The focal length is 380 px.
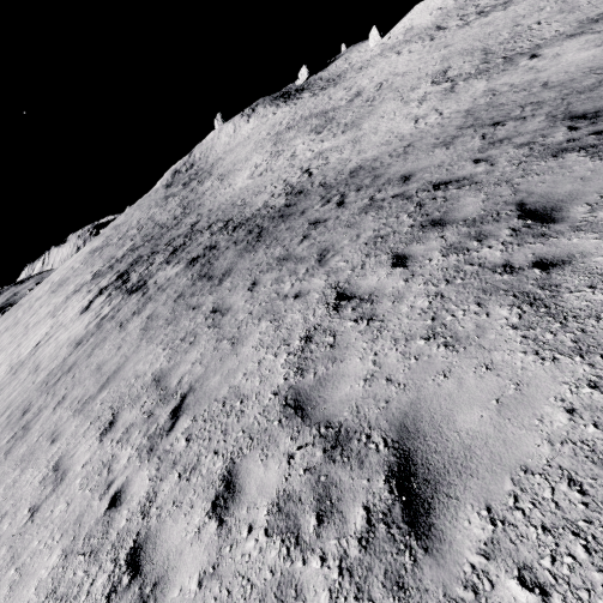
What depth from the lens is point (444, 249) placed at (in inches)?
219

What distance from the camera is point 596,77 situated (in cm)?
946

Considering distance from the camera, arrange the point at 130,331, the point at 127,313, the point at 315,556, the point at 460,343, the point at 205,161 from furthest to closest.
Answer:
the point at 205,161, the point at 127,313, the point at 130,331, the point at 460,343, the point at 315,556

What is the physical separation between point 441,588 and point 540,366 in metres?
1.79

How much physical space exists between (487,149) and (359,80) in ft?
127

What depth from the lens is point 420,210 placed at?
7.53 meters

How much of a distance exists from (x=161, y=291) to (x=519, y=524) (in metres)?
13.8

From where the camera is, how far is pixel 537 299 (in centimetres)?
365

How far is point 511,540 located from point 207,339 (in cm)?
639

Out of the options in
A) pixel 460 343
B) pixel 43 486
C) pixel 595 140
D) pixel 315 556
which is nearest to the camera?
pixel 315 556

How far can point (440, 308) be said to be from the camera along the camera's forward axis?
14.3 ft

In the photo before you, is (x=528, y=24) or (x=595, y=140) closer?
(x=595, y=140)

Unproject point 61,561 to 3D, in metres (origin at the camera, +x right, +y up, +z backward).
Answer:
(-2.76, -3.00, -4.48)

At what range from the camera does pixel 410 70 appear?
99.4 ft

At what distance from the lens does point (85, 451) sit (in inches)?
262

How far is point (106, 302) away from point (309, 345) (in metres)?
16.6

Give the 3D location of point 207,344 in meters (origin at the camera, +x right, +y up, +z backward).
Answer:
(-1.79, -0.84, -7.49)

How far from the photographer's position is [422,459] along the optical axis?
9.46 feet

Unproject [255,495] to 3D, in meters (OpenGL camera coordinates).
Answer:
(-0.42, -1.82, -3.56)

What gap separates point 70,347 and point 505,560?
53.2 ft

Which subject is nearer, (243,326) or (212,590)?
(212,590)

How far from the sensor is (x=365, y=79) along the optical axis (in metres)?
40.1

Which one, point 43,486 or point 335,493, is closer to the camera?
point 335,493
